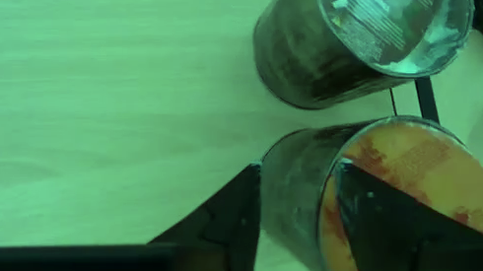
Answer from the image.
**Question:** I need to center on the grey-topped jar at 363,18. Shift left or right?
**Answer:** Right.

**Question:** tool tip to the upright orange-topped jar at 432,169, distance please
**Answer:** Roughly 0.052 meters.

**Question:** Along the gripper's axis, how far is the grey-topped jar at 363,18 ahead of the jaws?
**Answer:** Roughly 0.037 meters.

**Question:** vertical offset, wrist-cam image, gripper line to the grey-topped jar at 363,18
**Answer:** 0.050 meters up.

